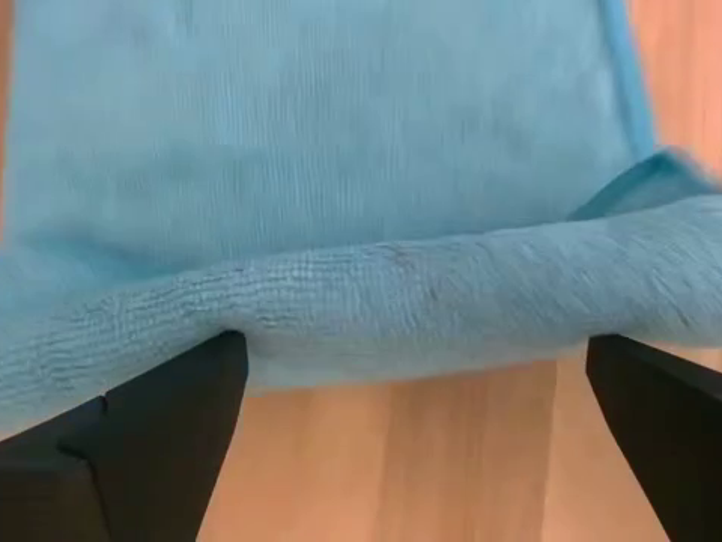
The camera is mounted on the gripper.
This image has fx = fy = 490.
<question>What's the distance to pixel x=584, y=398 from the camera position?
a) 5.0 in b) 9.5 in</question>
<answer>a) 5.0 in</answer>
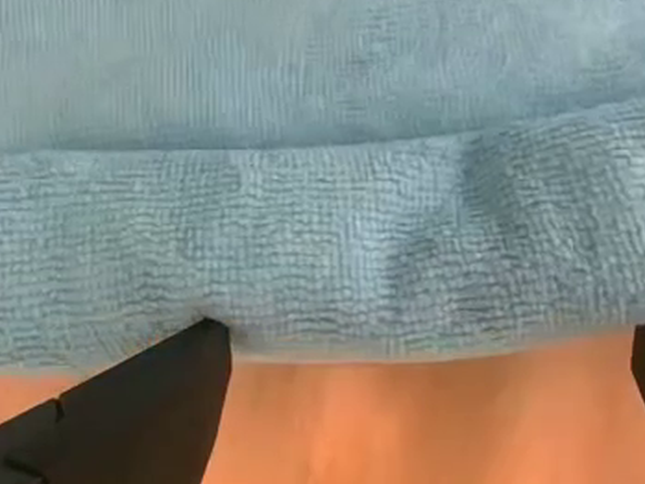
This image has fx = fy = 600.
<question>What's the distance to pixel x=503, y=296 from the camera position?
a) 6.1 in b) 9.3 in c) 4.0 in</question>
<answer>c) 4.0 in</answer>
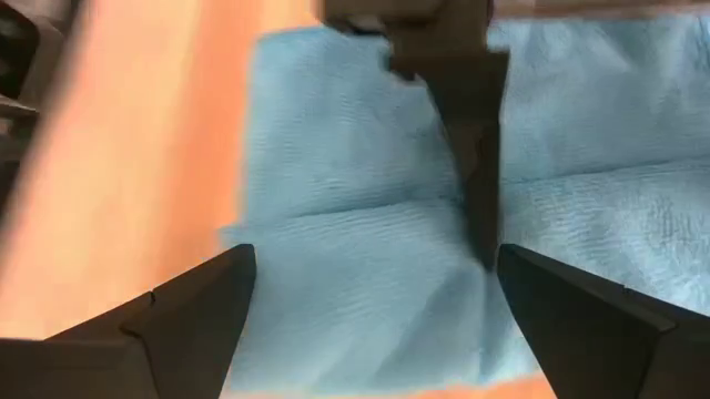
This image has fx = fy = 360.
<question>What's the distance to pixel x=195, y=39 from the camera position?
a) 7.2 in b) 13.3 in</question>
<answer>a) 7.2 in</answer>
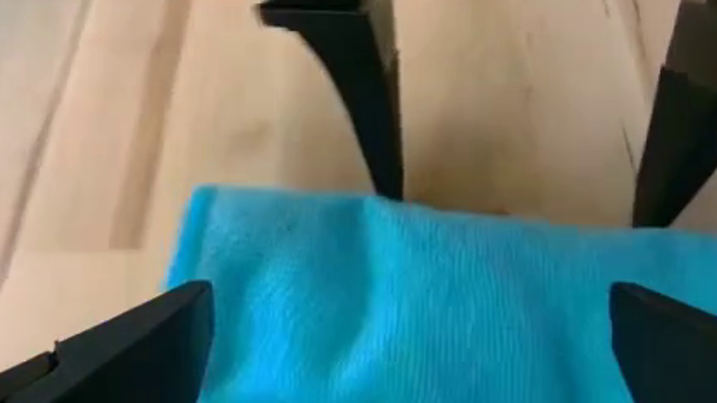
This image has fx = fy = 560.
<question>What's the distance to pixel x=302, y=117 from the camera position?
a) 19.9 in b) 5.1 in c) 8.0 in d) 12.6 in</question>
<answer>c) 8.0 in</answer>
